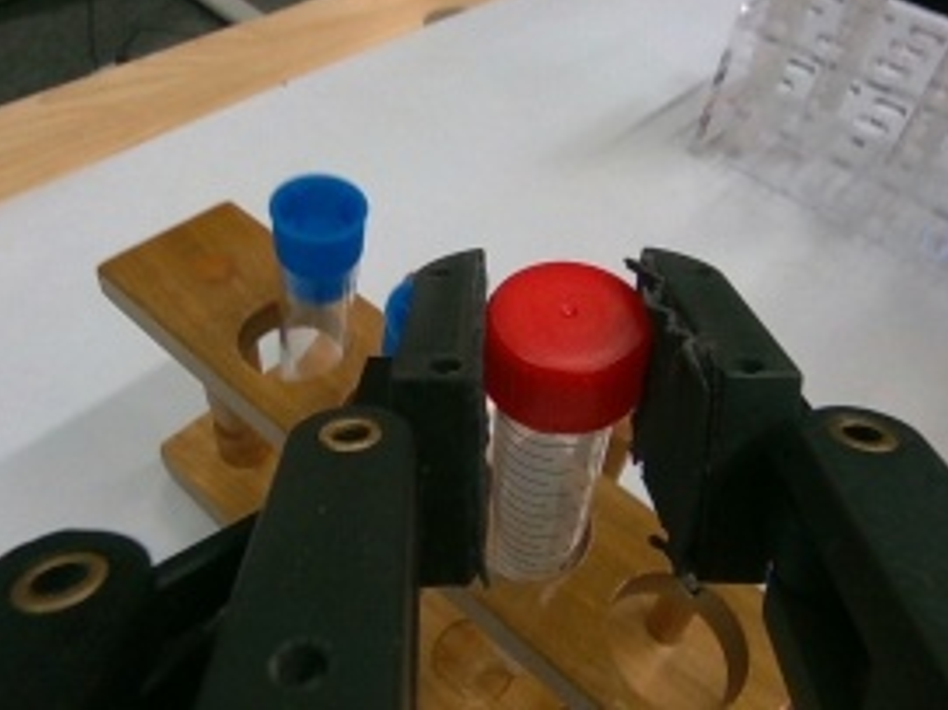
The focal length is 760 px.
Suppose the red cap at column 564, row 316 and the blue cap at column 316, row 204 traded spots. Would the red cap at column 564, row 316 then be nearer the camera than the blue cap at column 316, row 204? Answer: no
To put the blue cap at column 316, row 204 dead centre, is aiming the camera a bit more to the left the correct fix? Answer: yes
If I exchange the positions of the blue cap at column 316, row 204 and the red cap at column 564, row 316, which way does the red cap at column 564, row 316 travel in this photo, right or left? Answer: left
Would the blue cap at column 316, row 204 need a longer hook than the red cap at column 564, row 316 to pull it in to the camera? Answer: yes
